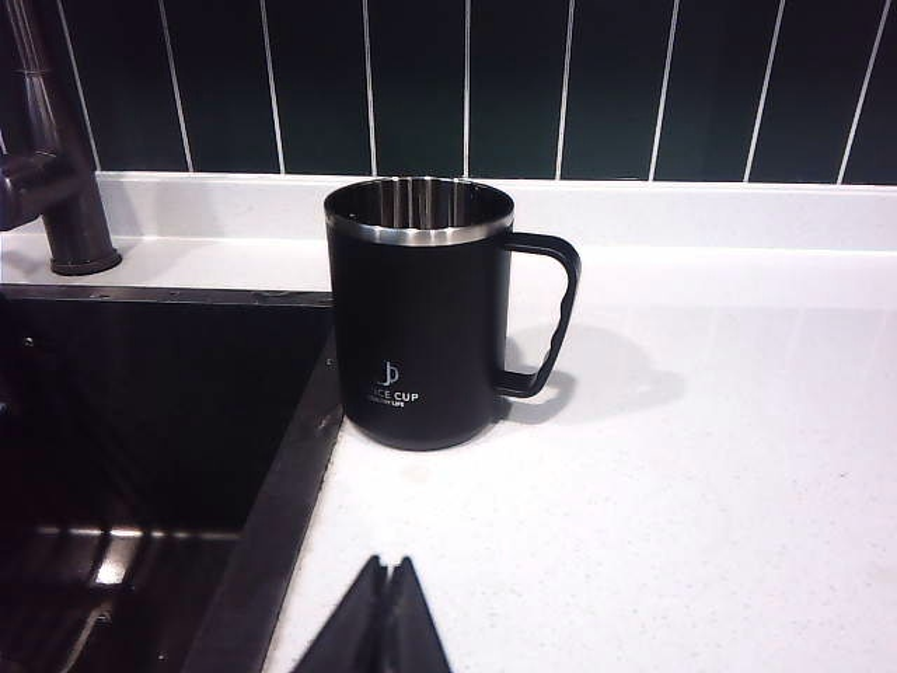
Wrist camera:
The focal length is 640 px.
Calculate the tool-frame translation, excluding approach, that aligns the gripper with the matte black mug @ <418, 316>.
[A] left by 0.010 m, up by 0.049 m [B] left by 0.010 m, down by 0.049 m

[B] left by 0.010 m, down by 0.049 m

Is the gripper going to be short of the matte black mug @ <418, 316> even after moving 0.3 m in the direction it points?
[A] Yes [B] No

[B] No

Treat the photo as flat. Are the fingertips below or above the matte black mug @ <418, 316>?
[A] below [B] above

[A] below

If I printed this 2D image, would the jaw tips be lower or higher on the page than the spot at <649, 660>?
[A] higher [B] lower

[A] higher

